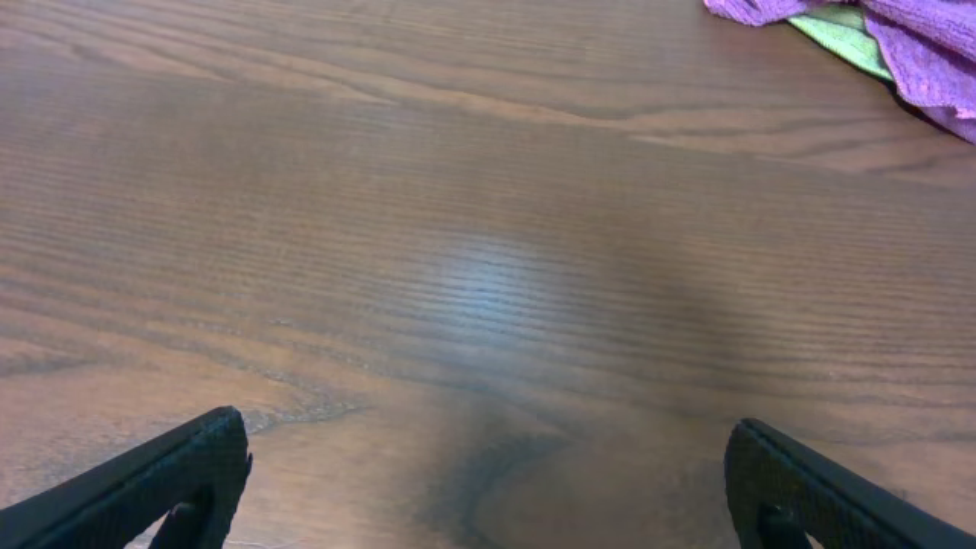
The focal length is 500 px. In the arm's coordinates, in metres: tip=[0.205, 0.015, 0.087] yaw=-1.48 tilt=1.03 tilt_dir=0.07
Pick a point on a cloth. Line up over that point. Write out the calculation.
Cloth: pixel (923, 29)
Where the gripper would land: (473, 527)
Offset right in the image: about 0.293 m
Offset up in the image: about 0.299 m
Image right, in the arm's axes = (cos(yaw), sin(yaw)) = (cos(-1.48), sin(-1.48)) = (0.091, -0.996)
Image up, in the arm's axes = (-sin(yaw), cos(yaw)) = (0.996, 0.091)
Move = offset right * image right + offset up * image up = 0.293 * (0.091, -0.996) + 0.299 * (0.996, 0.091) = (0.324, -0.265) m
New position = tip + move = (0.205, 0.015) + (0.324, -0.265) = (0.529, -0.250) m
Distance to move = sqrt(0.324^2 + (-0.265)^2) = 0.419 m
Lined up before the move (within 0.02 m)? 0.419 >= 0.02, so no
